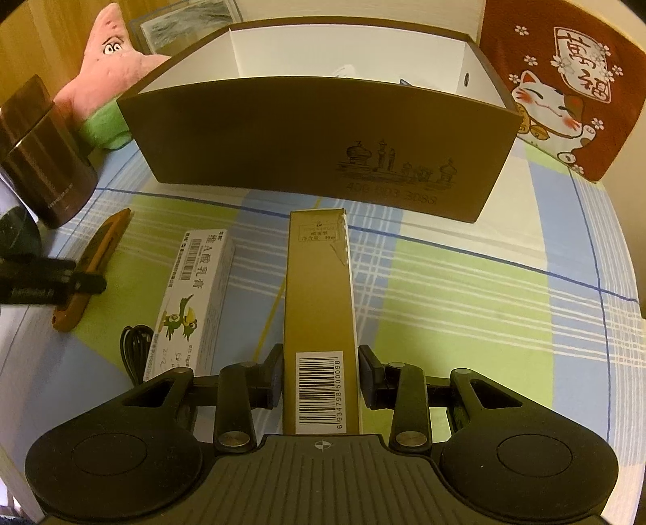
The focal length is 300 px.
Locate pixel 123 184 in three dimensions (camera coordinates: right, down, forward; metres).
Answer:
(-0.254, -0.122, 0.311)

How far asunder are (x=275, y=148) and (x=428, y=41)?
0.909 ft

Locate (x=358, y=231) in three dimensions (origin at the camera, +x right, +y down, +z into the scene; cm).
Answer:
(3.1, -4.1, 25.2)

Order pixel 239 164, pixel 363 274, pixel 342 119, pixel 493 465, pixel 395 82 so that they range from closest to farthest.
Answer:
pixel 493 465, pixel 342 119, pixel 363 274, pixel 239 164, pixel 395 82

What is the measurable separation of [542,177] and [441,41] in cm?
21.8

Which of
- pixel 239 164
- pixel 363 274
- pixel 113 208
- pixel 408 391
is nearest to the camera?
pixel 408 391

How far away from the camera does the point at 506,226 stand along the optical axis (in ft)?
0.817

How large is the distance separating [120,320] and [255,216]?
155mm

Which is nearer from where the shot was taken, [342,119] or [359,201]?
[342,119]

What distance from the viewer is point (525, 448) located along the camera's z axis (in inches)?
1.83

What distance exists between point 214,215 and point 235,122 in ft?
0.308

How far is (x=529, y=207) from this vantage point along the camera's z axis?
0.261m

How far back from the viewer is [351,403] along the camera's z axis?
11.2 centimetres

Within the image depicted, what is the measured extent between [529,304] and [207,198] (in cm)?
31.6

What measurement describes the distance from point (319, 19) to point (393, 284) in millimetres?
364

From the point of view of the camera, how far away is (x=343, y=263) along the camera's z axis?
146 mm

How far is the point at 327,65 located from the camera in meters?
0.357

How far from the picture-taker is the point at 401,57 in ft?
1.051

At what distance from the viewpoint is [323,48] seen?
0.333 metres

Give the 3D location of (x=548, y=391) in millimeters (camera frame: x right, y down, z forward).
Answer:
(173, 85, 171)

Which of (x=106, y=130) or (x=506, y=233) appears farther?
(x=106, y=130)

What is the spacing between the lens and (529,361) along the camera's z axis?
185 millimetres

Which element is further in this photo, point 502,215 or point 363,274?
point 502,215
